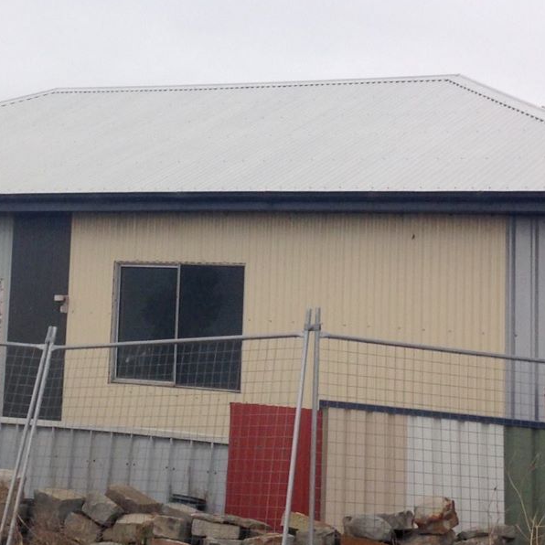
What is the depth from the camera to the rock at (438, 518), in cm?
832.0
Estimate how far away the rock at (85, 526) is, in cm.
892.2
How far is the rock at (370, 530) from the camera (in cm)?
816.4
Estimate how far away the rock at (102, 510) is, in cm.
902.3
